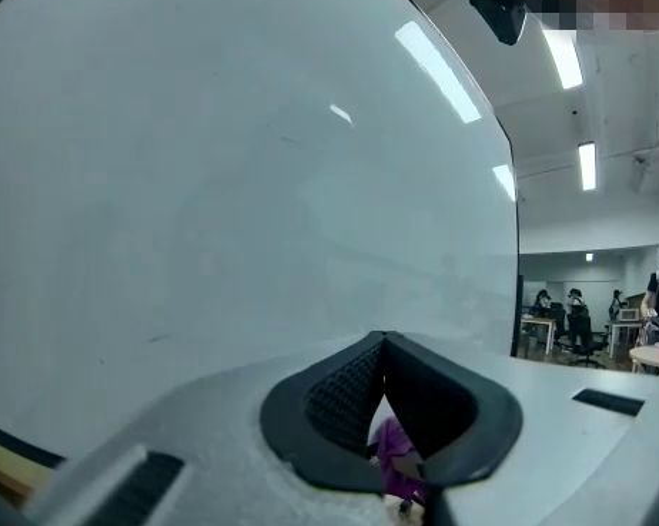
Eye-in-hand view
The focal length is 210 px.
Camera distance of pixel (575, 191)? 225.7 centimetres
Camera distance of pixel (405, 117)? 25.7 centimetres
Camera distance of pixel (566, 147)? 166.0 centimetres
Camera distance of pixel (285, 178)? 18.2 centimetres
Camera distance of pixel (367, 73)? 21.6 centimetres
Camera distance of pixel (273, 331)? 18.4 centimetres
